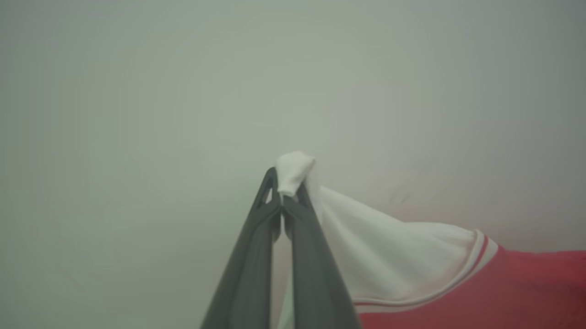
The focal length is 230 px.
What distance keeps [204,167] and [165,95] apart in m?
0.065

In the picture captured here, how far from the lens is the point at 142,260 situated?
255 millimetres

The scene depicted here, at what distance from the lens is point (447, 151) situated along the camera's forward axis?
7.77 inches

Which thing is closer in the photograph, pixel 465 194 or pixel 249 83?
pixel 249 83

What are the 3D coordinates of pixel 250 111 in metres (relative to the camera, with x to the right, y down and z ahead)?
(-0.033, -0.036, 0.178)

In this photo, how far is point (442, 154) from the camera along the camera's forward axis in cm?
19.8

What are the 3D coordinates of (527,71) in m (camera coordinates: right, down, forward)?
(0.202, -0.073, 0.181)

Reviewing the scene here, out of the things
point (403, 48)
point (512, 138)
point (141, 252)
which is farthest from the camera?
point (141, 252)

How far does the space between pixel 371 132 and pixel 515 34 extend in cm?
14.1

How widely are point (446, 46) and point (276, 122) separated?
14.6 centimetres

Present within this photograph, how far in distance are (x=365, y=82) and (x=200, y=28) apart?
0.129 m

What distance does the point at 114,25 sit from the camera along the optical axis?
0.509 ft

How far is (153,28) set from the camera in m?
0.157

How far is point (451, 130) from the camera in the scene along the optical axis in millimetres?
192

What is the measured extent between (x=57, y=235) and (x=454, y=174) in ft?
1.332

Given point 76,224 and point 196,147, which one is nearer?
point 196,147

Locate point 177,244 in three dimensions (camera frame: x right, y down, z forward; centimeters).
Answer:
(-13.0, 10.0, 25.2)

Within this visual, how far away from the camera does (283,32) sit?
0.163 m

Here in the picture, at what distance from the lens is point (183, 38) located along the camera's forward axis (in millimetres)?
161

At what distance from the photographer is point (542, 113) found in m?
0.192

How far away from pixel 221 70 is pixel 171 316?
1.011ft

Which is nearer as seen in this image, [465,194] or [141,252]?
[465,194]

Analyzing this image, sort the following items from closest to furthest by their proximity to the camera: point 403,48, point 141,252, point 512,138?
point 403,48 < point 512,138 < point 141,252
